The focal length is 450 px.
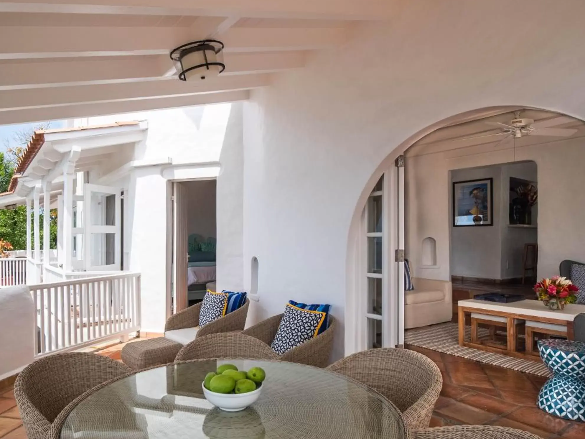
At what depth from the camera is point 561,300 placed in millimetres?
4822

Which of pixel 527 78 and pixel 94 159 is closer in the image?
pixel 527 78

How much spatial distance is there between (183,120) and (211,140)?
0.48 m

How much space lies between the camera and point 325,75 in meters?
3.89

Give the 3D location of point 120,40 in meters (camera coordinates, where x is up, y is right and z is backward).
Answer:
(1.10, -1.06, -2.73)

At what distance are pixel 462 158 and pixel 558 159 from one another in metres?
1.33

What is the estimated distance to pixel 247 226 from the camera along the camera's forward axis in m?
5.15

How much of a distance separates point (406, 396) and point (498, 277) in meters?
7.87

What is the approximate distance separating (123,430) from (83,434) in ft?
0.42

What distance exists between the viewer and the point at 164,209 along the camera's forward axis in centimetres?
580

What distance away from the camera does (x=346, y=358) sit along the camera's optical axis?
2379 millimetres

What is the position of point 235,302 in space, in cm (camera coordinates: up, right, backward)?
(-81, -57, -434)

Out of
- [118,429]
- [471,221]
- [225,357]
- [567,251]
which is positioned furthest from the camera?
[471,221]

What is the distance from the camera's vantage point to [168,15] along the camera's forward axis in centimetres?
262

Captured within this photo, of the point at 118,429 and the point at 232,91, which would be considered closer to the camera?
the point at 118,429

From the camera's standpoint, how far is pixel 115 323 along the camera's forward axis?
17.3ft

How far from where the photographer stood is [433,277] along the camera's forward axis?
7.30 meters

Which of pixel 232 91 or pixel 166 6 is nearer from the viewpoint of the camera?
pixel 166 6

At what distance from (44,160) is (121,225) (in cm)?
154

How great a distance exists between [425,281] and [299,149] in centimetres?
342

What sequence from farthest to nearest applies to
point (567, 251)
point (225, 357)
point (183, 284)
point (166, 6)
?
point (567, 251) > point (183, 284) > point (225, 357) > point (166, 6)

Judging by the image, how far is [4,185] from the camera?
63.3 feet

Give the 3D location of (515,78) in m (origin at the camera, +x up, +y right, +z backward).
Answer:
(0.75, 1.18, -2.59)
